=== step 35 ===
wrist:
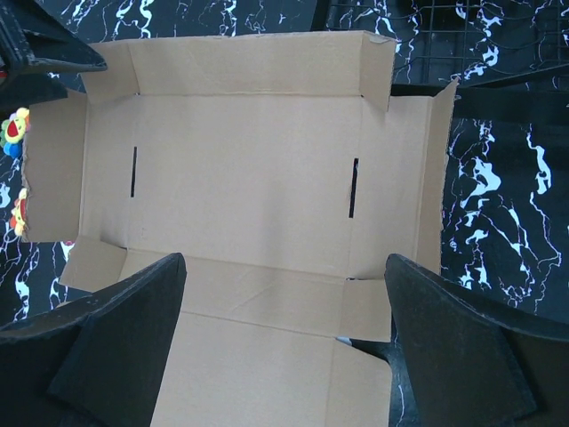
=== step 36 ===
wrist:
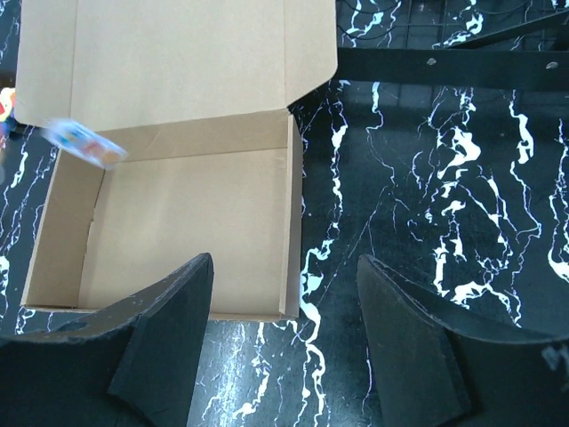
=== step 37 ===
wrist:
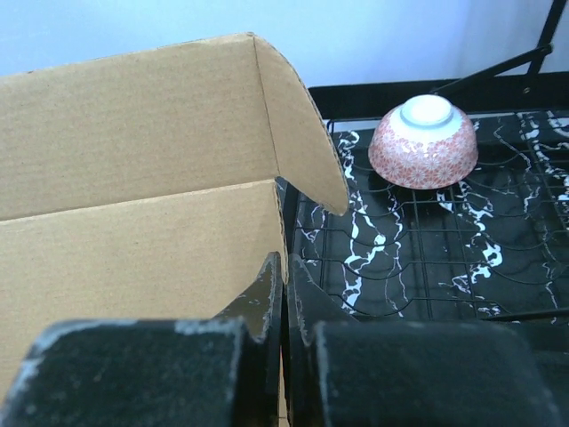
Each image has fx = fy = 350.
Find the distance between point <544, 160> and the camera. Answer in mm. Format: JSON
{"estimate_mm": 390}
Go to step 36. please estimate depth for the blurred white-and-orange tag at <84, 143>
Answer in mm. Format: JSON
{"estimate_mm": 252}
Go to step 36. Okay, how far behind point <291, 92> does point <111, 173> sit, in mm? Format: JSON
{"estimate_mm": 105}
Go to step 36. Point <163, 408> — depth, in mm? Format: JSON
{"estimate_mm": 89}
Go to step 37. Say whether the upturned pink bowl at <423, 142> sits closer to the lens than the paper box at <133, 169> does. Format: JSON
{"estimate": false}
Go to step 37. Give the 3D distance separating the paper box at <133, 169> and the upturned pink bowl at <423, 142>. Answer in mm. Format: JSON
{"estimate_mm": 285}
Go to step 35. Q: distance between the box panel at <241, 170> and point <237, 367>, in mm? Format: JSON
{"estimate_mm": 203}
